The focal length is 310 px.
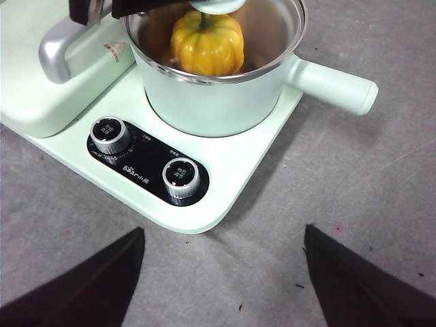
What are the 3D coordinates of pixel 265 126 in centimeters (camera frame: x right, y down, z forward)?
(4.5, -3.9, 32.8)

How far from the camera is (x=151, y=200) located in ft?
0.932

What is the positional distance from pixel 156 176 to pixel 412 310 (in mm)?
251

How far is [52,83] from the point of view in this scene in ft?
0.990

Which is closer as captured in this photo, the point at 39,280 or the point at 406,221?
the point at 39,280

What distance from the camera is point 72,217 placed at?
33.1 centimetres

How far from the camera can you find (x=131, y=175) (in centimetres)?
29.5

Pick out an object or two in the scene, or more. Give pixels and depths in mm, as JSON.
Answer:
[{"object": "pumpkin", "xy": [207, 42], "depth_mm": 313}]

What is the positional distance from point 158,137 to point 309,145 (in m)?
0.188

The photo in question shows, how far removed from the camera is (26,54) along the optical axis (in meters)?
0.318

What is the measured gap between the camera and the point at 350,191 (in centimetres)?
35.6

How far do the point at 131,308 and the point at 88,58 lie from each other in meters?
0.251

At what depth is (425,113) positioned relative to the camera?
0.411 m

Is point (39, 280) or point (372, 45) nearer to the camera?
point (39, 280)

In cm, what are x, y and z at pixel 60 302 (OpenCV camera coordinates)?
(-3.8, 3.3, 7.3)

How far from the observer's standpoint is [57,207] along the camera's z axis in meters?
0.336

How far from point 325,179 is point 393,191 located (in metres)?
0.077

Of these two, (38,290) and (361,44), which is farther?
(361,44)
